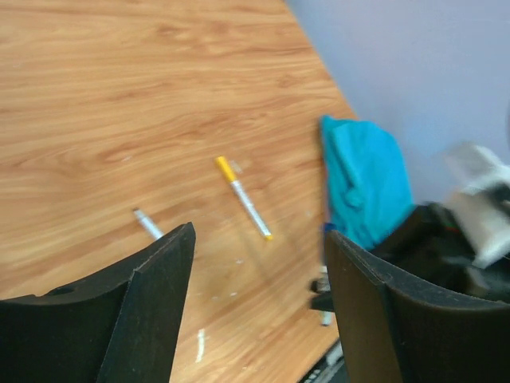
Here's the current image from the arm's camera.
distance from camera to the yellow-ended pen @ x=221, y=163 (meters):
0.455
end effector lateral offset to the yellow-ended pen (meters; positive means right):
-0.060
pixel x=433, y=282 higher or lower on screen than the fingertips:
lower
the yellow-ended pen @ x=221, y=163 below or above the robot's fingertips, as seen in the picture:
above
